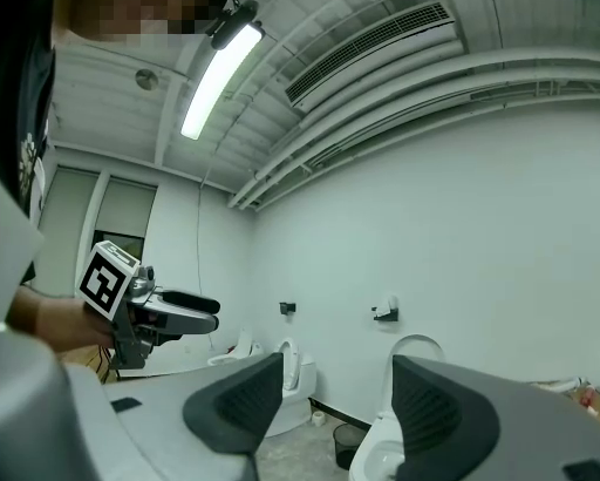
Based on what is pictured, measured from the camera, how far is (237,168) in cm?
250.7

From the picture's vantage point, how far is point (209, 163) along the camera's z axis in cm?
237.2

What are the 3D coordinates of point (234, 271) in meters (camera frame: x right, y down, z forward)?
(-1.020, 0.462, 2.714)

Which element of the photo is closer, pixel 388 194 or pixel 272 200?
pixel 388 194

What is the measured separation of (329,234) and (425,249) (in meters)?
0.911

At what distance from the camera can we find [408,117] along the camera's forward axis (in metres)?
1.224

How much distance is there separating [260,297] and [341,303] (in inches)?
56.14

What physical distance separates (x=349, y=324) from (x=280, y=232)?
1.500 meters

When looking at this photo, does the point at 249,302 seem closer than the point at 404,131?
No

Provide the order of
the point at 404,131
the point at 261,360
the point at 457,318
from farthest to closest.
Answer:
the point at 404,131, the point at 457,318, the point at 261,360

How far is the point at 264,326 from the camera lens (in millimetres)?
2298

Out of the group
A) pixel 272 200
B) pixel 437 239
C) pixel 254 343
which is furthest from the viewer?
pixel 272 200

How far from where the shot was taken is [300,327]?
1.761 metres

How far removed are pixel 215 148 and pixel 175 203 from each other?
0.947 meters

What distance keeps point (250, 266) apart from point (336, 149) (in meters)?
2.138

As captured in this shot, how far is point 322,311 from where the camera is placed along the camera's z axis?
5.185 ft

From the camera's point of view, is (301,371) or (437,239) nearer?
(437,239)

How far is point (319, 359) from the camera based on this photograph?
1.479m

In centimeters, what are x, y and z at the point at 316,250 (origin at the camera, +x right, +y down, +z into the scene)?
(17.3, 10.1, 181.3)

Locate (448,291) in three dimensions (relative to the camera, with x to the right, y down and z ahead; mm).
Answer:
(923, 297, 839)

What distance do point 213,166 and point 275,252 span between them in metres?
1.513

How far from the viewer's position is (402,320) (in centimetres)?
101.7

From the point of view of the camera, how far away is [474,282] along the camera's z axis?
73.2 centimetres
